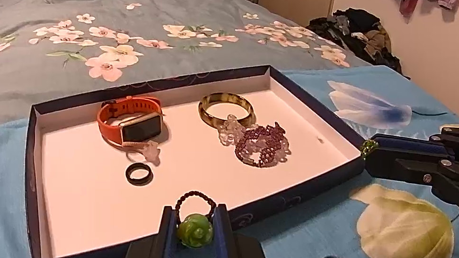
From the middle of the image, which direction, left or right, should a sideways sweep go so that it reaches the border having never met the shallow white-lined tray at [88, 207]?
right
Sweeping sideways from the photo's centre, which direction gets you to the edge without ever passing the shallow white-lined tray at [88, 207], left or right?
right
